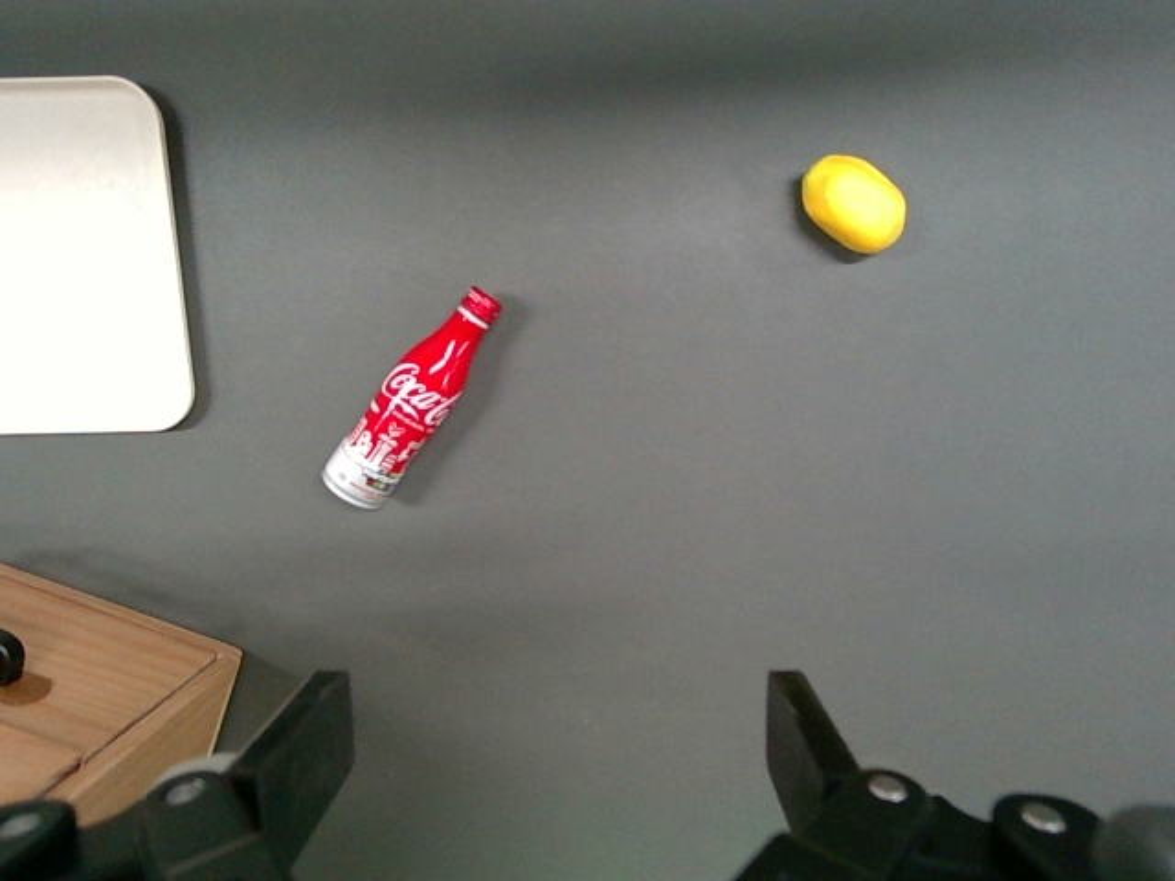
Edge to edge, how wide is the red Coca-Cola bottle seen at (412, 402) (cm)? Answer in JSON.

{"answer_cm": 5.2}

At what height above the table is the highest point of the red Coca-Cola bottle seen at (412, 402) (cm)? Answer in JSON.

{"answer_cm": 5.2}

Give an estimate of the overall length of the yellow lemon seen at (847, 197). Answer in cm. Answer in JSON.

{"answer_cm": 8.1}

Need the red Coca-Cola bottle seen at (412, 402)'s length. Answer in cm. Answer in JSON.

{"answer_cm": 19.3}

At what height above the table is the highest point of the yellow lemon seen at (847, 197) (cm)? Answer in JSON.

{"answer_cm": 4.3}

